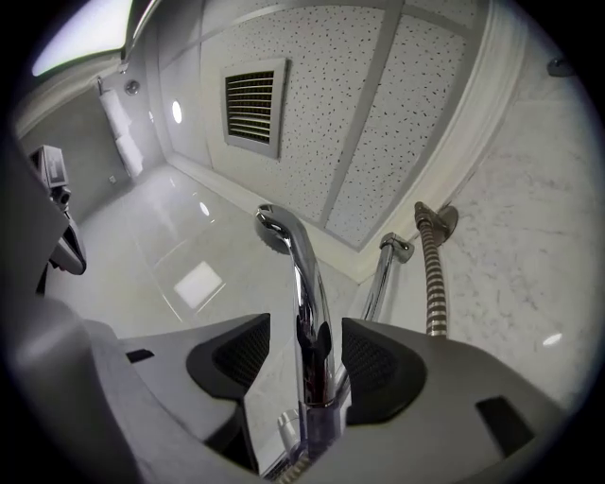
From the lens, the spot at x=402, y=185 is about 25.5 cm away.
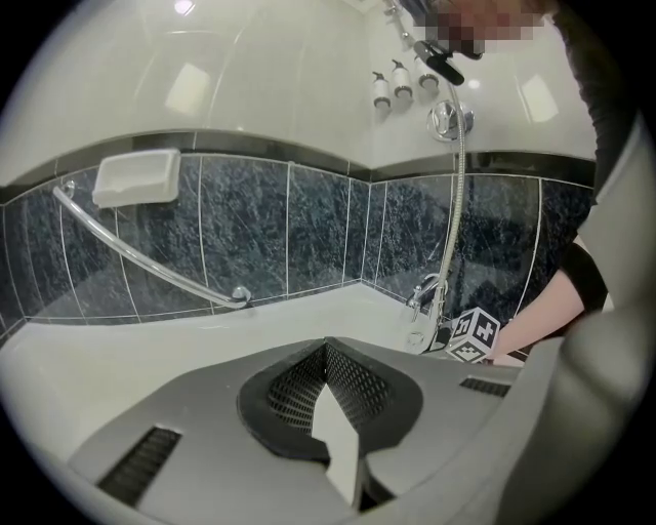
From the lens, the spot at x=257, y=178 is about 36.2 cm away.
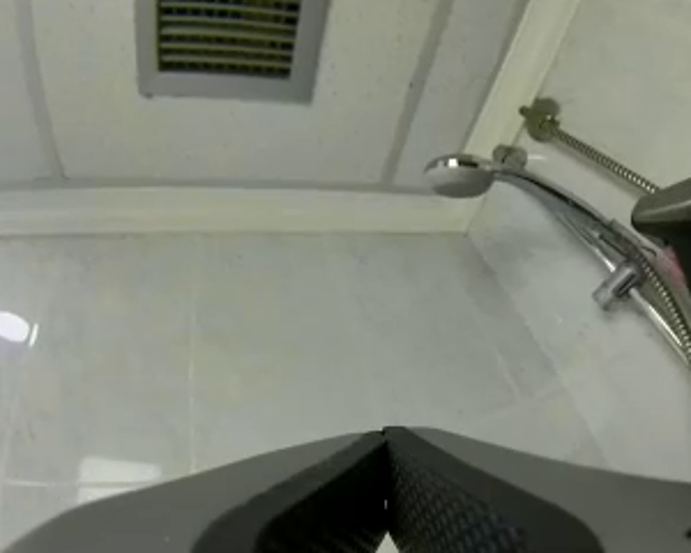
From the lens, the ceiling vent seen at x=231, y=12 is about 39.4 cm away.
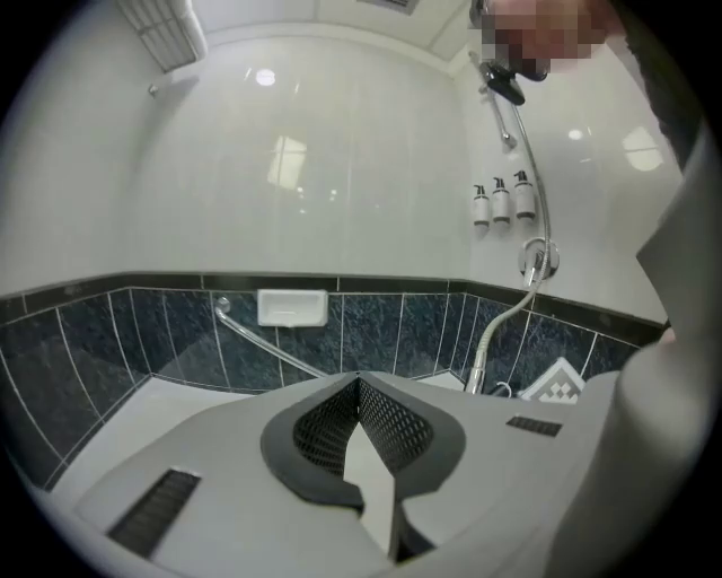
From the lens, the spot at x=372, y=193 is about 54.8 cm away.
